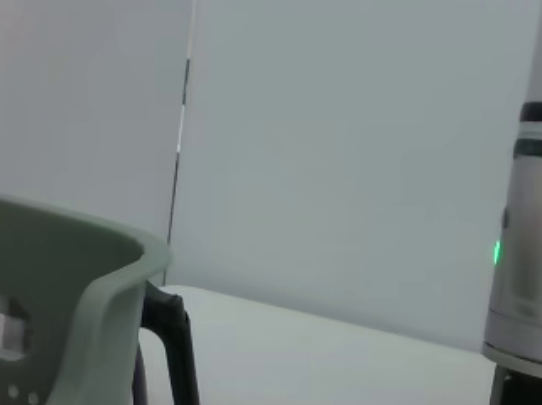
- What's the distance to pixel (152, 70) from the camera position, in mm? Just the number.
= 911
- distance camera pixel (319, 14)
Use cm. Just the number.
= 91.7
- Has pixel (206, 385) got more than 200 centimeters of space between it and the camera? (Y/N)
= N
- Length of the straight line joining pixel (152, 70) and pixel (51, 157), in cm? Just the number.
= 17.4
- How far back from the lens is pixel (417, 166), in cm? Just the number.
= 90.6
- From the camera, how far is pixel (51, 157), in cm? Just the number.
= 77.2
